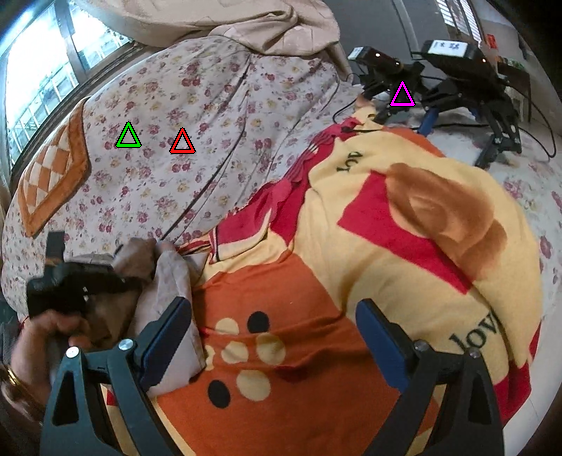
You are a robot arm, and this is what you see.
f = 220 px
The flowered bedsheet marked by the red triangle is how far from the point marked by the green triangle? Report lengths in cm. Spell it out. Fifteen centimetres.
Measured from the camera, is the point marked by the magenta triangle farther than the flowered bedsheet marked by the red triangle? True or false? False.
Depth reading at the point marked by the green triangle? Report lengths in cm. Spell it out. Forty-one centimetres.
